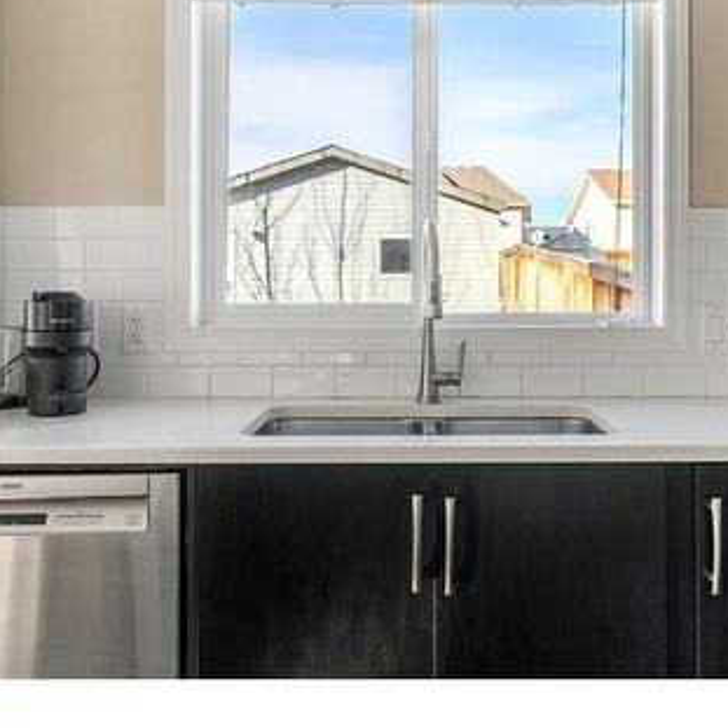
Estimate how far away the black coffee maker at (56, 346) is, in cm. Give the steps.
Edge pixels: (53, 290), (67, 416)
Real size ~ 28.2 cm
Apparent size = sqrt((67 - 53)**2 + (416 - 290)**2) = 127 px
Focal length ~ 870 px
Distance from the camera = focal length * real size / apparent size = 870 * 28.2 / 127 = 193.2 cm
